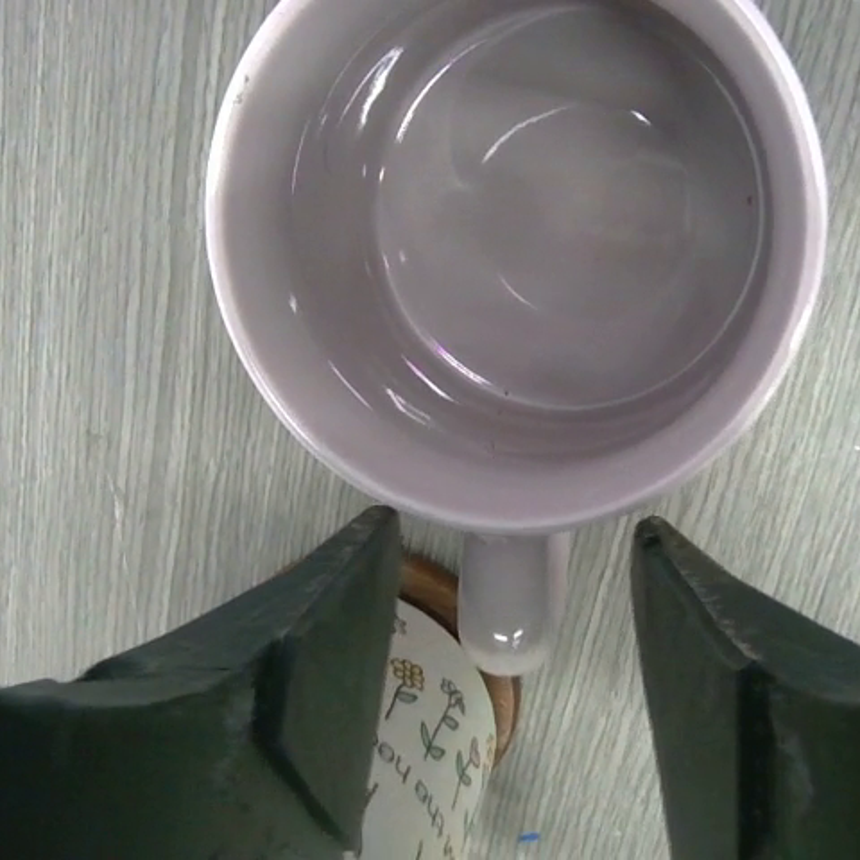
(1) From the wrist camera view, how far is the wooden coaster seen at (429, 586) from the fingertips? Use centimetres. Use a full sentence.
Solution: The straight-line distance between the gripper tips and the wooden coaster is 8.1 cm.
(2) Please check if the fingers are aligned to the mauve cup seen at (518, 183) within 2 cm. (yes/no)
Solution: No
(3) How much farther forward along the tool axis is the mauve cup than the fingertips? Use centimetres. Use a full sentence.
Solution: The gripper's remaining advance to be level with the mauve cup is 6.0 cm.
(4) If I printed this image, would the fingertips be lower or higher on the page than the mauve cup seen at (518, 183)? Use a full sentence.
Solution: The fingertips are lower in the image.
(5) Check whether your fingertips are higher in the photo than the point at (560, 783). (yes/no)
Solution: Yes.
